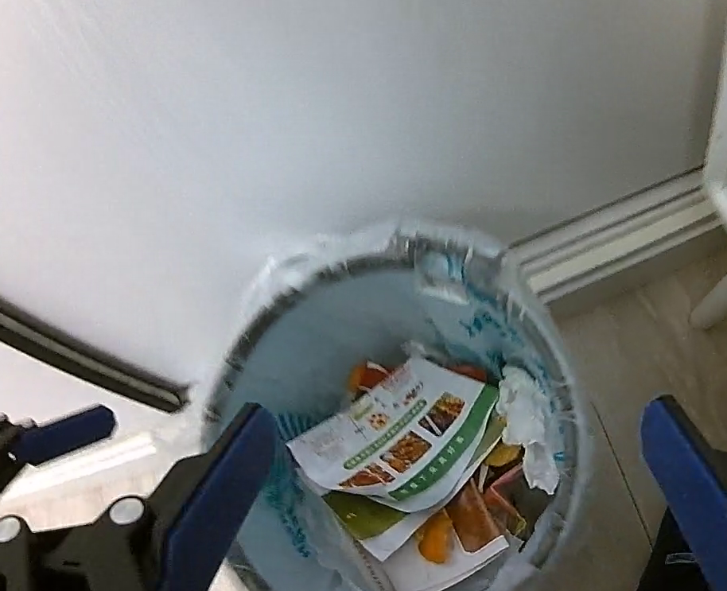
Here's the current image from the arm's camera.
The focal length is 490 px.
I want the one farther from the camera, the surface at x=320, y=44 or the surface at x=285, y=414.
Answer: the surface at x=285, y=414
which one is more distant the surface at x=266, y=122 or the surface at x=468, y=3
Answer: the surface at x=266, y=122
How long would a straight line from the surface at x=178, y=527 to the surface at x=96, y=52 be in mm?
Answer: 278 millimeters
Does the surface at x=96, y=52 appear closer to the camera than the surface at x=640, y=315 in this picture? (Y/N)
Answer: Y
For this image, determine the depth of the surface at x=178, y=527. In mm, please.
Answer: 73 millimeters
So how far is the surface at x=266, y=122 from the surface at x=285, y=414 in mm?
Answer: 201 millimeters
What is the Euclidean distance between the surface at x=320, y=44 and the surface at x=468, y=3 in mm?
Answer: 94 millimeters
